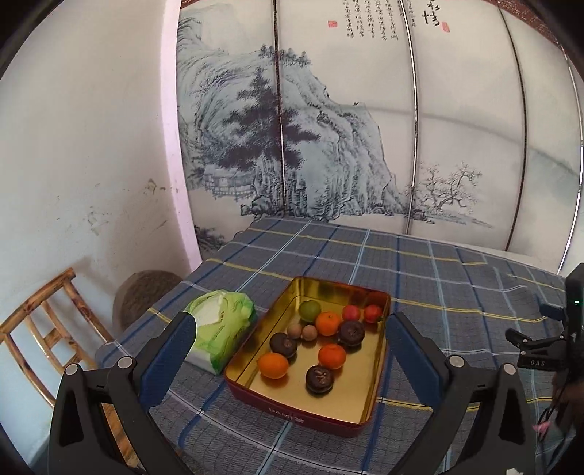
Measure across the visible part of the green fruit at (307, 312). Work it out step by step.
True size: about 3.9 cm
Opposite edges: (304, 321), (314, 300)
Size in the image = sqrt((314 - 304)^2 + (321 - 300)^2) = 23 px
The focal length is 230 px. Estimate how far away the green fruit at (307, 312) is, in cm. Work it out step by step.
Depth = focal length * true size / size in the image = 230 * 3.9 / 23 = 39.0 cm
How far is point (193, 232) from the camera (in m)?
1.08
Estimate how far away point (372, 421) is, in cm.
20.0
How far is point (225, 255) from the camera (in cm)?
58.4
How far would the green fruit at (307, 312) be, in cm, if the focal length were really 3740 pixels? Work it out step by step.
Depth = focal length * true size / size in the image = 3740 * 3.9 / 23 = 634.2 cm
